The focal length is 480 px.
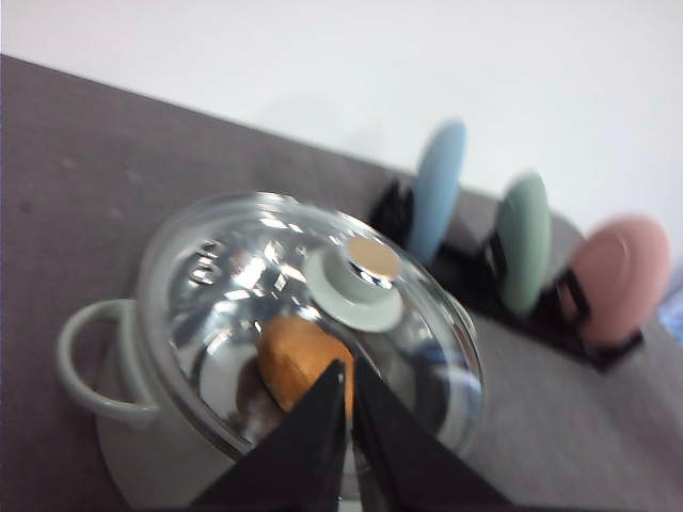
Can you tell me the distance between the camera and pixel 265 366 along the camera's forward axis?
1.171 feet

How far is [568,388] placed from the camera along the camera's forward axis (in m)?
0.656

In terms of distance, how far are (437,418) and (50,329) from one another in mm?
304

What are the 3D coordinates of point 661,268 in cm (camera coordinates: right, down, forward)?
(38.9, 1.7, 62.1)

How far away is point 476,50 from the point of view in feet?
2.676

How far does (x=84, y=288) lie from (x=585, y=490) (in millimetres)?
544

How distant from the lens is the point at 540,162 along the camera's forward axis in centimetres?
104.4

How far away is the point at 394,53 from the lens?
77.6cm

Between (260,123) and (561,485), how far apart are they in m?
0.654

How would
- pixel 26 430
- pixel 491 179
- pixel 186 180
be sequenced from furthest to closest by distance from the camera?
pixel 491 179, pixel 186 180, pixel 26 430

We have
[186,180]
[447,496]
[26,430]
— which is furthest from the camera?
[186,180]

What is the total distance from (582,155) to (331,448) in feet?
3.654

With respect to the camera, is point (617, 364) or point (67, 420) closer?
point (67, 420)

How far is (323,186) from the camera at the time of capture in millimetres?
750

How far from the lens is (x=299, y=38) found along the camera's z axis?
2.336ft

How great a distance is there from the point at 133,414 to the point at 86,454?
128 mm

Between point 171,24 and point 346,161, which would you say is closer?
point 171,24

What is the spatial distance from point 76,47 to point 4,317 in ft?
1.377

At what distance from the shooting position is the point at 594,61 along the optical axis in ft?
2.909

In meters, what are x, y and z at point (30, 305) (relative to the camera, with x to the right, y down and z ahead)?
(-0.258, 0.040, 0.387)

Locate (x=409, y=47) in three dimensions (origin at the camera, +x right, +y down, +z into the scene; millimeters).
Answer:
(86, -332, 776)

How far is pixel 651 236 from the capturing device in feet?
2.093

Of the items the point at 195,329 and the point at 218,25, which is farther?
the point at 218,25
